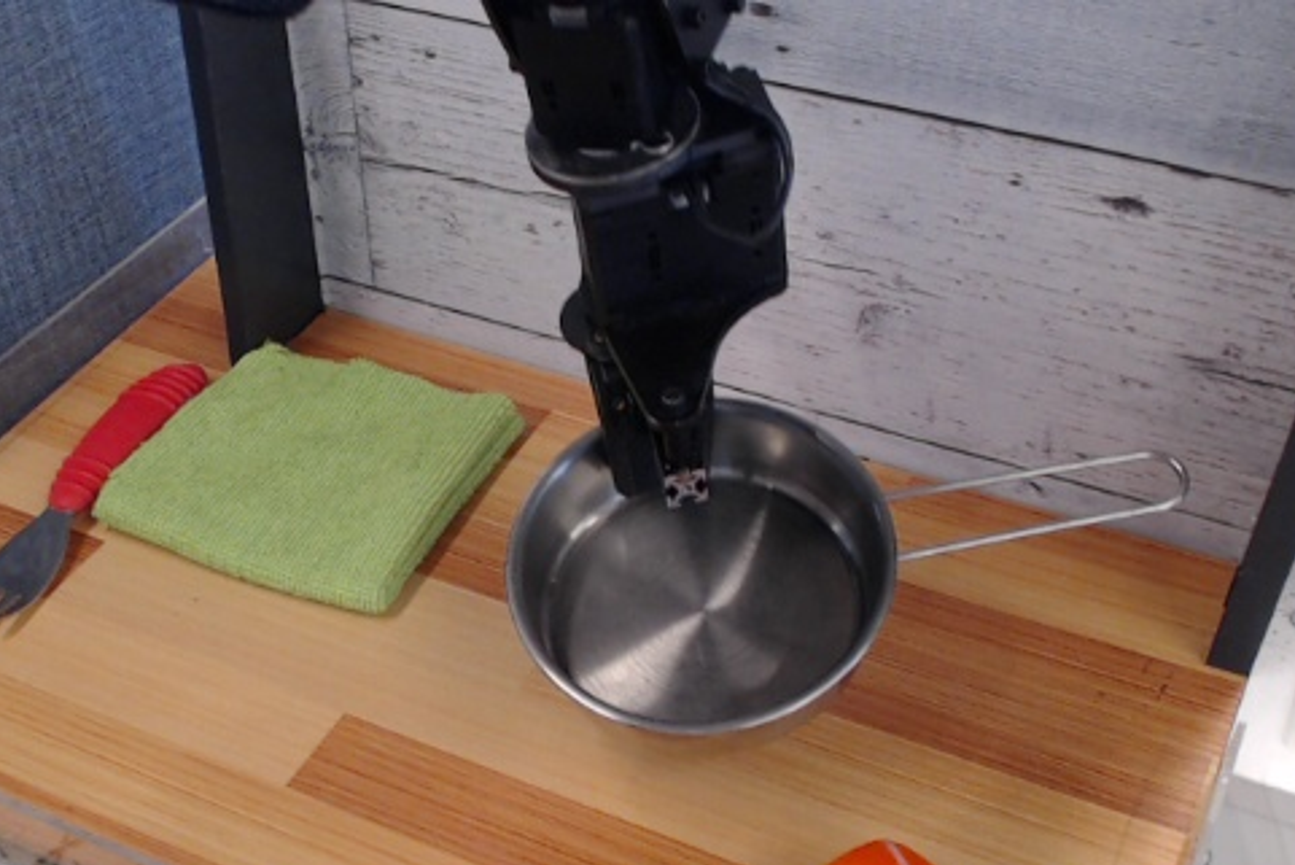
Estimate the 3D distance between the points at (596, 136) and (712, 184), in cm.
2.9
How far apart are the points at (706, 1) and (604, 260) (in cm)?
6.1
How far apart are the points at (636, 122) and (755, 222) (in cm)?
4.2
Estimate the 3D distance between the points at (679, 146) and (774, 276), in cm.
4.6
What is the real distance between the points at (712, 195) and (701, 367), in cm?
3.9
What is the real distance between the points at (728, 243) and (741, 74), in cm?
3.8
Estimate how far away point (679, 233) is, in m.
0.379
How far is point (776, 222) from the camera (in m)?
0.381
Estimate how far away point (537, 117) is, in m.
0.362
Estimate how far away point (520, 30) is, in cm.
34.6
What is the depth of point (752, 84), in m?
0.371
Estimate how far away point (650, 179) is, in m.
0.360
